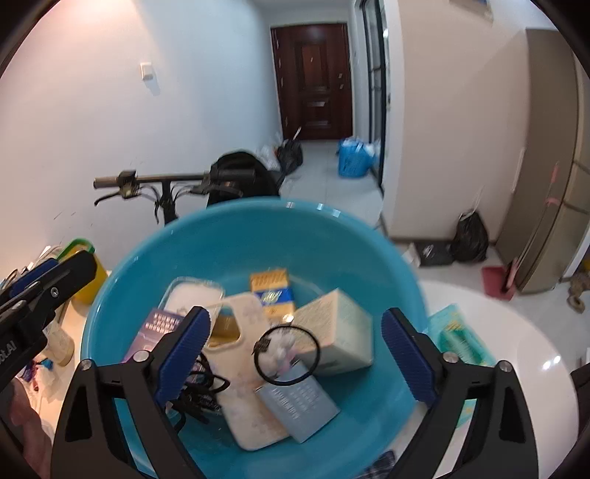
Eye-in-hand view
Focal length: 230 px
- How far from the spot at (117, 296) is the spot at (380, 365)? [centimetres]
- 29.2 centimetres
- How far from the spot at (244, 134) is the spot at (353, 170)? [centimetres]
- 120.6 centimetres
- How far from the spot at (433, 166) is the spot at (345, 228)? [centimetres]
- 118.8 centimetres
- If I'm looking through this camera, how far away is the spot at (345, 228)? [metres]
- 0.258 metres
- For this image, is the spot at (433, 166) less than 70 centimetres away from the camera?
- no
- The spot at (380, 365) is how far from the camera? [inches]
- 6.4 inches
